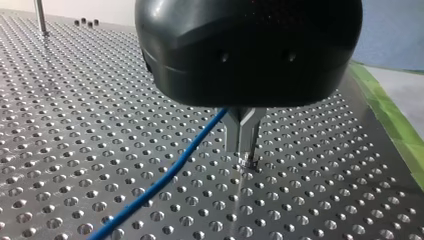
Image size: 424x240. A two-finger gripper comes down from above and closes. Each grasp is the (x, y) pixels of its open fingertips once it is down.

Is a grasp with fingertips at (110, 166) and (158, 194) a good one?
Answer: No

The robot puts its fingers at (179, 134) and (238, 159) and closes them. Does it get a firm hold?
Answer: Yes

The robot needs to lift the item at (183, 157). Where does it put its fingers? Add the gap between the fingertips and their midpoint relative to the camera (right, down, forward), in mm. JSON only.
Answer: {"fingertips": [[179, 134], [239, 145]], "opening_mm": 47, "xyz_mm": [-5, 8, 233]}

